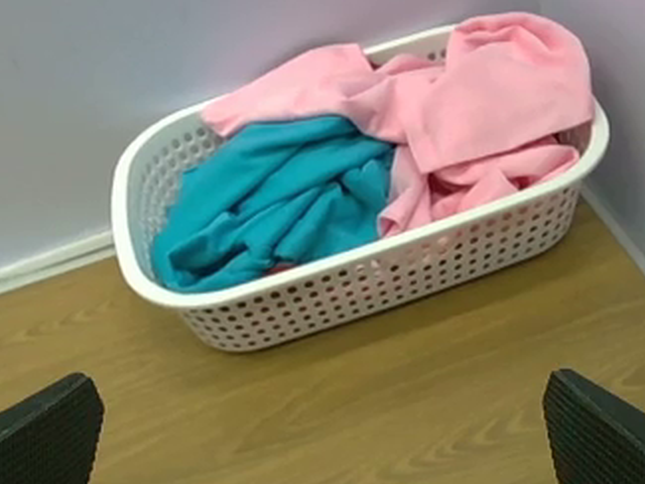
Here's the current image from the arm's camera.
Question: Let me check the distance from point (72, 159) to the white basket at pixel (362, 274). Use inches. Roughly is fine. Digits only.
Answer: 12

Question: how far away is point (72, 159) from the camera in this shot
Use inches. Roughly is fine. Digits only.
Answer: 27

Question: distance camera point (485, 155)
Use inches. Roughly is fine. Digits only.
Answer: 21

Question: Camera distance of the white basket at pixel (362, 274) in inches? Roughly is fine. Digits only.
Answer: 21

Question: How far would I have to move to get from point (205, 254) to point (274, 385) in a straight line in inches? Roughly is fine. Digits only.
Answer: 4

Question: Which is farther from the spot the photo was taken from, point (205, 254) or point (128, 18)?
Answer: point (128, 18)

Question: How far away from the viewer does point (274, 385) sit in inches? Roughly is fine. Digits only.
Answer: 21

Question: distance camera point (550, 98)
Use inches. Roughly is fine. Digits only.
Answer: 22

